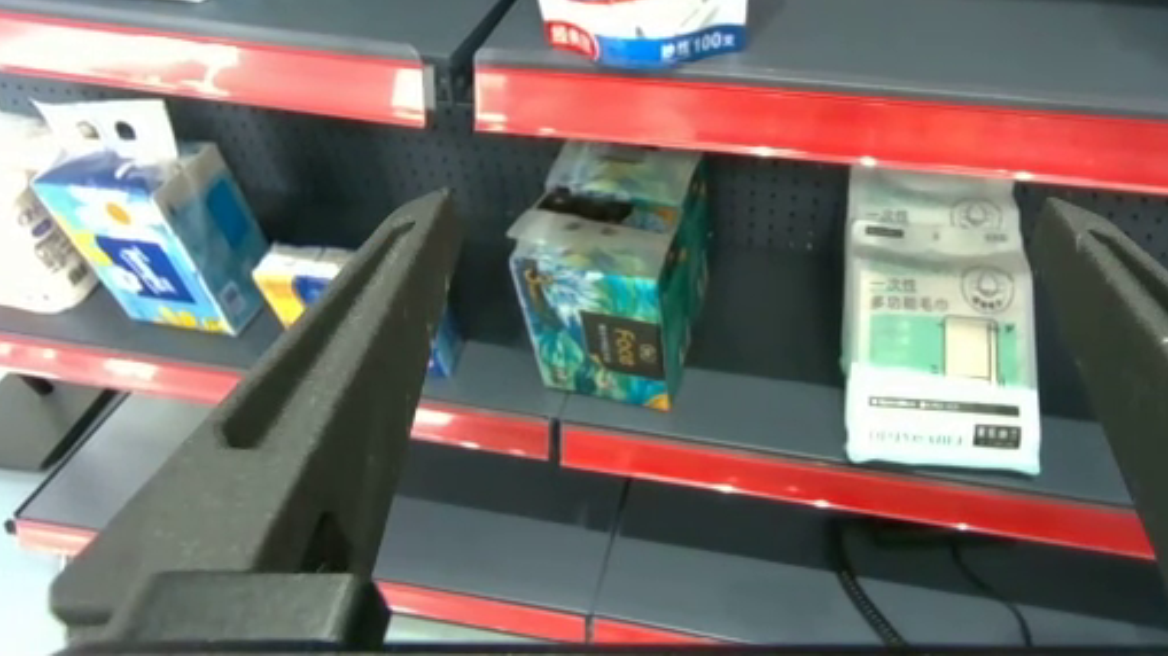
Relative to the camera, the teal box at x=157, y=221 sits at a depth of 685 mm.
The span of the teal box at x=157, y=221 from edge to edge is 171 mm.
